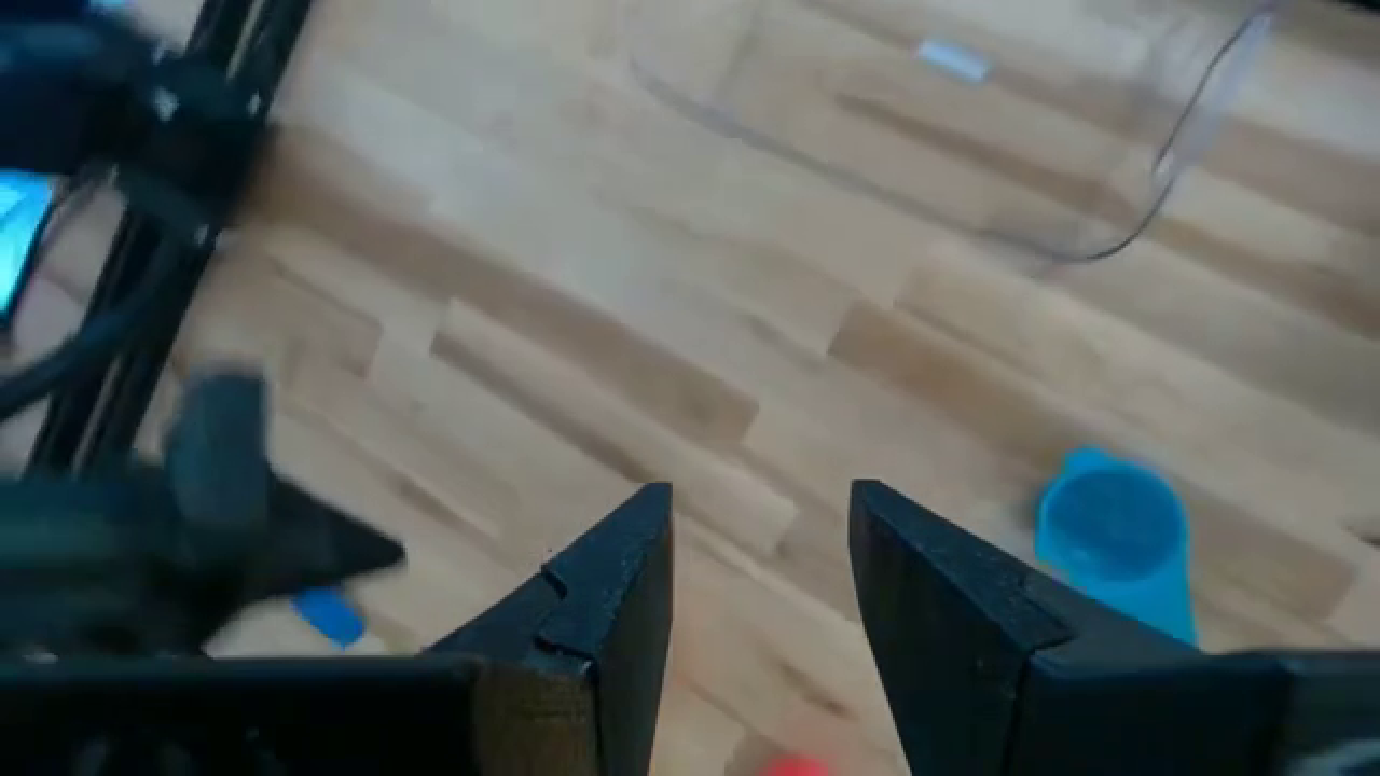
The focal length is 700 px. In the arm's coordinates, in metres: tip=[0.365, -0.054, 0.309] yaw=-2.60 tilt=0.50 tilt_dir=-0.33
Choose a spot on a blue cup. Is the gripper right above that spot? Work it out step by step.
Blue cup: pixel (1113, 518)
Spot straight below the gripper: (901, 430)
Gap right in the image ≈ 0.106 m
Gap up in the image ≈ -0.044 m
Image right, in the arm's axes = (cos(yaw), sin(yaw)) = (cos(-2.60), sin(-2.60)) = (-0.857, -0.516)
Image up, in the arm's axes = (-sin(yaw), cos(yaw)) = (0.516, -0.857)
Move = gap right × image right + gap up × image up = 0.106 × (-0.857, -0.516) + (-0.044) × (0.516, -0.857) = (-0.114, -0.017) m
Goal = tip + move = (0.365, -0.054) + (-0.114, -0.017) = (0.251, -0.071) m
Length of the move = √((-0.114)² + (-0.017)²) = 0.115 m
Lined up (within 0.02 m)? 0.115 ≥ 0.02, so no
